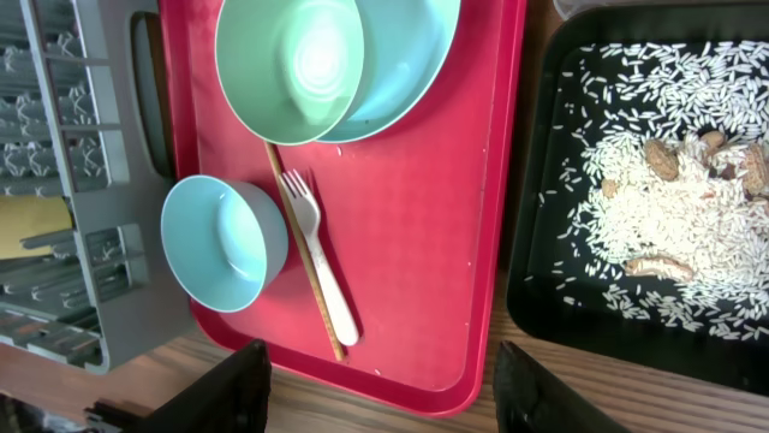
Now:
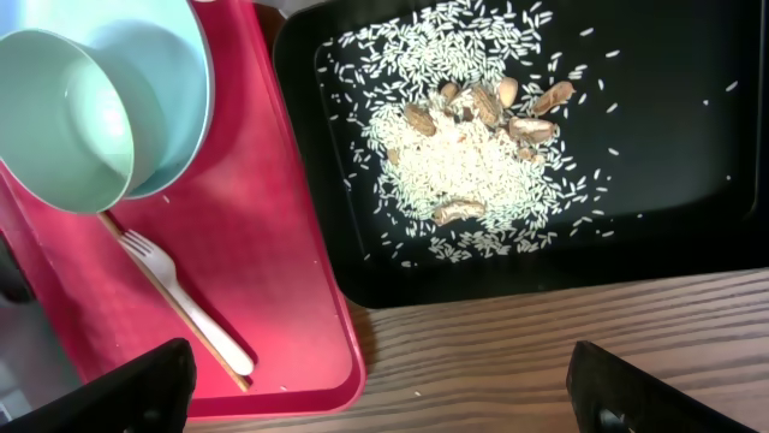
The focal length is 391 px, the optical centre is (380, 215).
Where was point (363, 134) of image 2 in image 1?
[583, 154]
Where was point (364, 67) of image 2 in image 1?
[618, 86]
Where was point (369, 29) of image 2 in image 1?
[643, 47]
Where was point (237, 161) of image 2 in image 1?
[430, 138]
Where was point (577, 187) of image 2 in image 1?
out of view
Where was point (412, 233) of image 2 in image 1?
[591, 272]
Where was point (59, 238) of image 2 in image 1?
[217, 154]
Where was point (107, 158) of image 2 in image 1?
[298, 94]
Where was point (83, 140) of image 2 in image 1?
[282, 70]
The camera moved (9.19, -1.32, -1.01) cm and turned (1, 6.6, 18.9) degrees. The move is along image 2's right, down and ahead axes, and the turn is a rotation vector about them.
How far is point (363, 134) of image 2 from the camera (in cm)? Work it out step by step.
Match in image 1: (583, 154)
Lens distortion: small
Corrected for the turn = (583, 154) rotated by (-1, -6.6, -18.9) degrees = (501, 111)
Disparity in x = 501 − 363 = 138 px
Pixels from centre = 501 − 380 = 121 px
Depth = (focal length × move right − pixels from centre × move ahead) / disparity = (391 × 9.19 − 121 × (-1.01)) / 138 = (3593.29 − (-122.21)) / 138 = 3715.5 / 138 = 26.9 cm
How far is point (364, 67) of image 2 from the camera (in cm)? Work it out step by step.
Match in image 1: (618, 86)
Lens distortion: small
Corrected for the turn = (618, 86) rotated by (-1, -6.6, -18.9) degrees = (511, 41)
Disparity in x = 511 − 364 = 147 px
Pixels from centre = 511 − 380 = 131 px
Depth = (focal length × move right − pixels from centre × move ahead) / disparity = (391 × 9.19 − 131 × (-1.01)) / 147 = (3593.29 − (-132.31)) / 147 = 3725.6 / 147 = 25.3 cm
